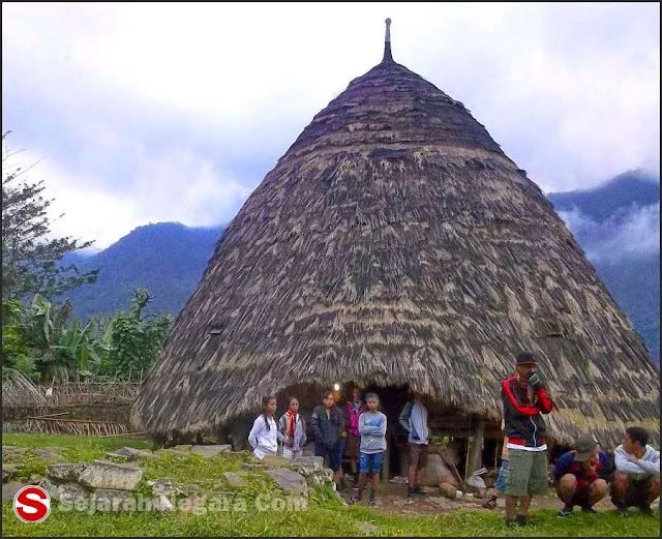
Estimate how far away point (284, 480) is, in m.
5.840
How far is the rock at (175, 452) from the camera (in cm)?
674.6
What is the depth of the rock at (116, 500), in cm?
501.2
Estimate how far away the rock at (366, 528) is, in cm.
488.1
